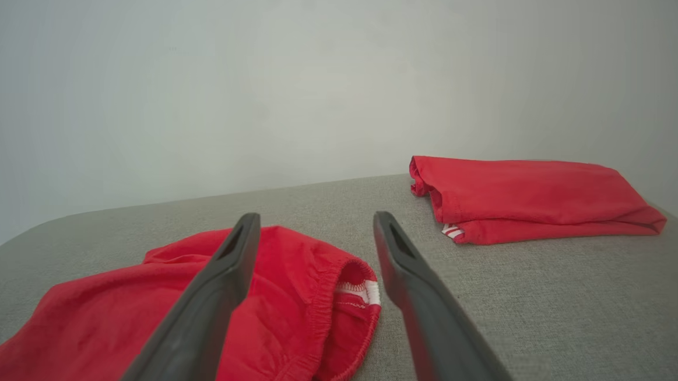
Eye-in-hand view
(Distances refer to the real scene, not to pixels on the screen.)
- the point at column 59, row 177 / the point at column 231, row 247 distance: 86.2 cm
- the point at column 59, row 177 camera distance: 64.4 cm
- more distant: the point at column 326, row 152 or the point at column 206, row 379: the point at column 326, row 152
- measured depth of the point at column 244, row 2: 47.8 cm
- the point at column 140, row 201 depth from viewpoint: 65.9 cm
- closer one (the point at column 553, row 118, the point at column 231, row 247): the point at column 231, row 247
- Distance (the point at column 206, row 379, the point at column 326, row 152): 54.0 cm
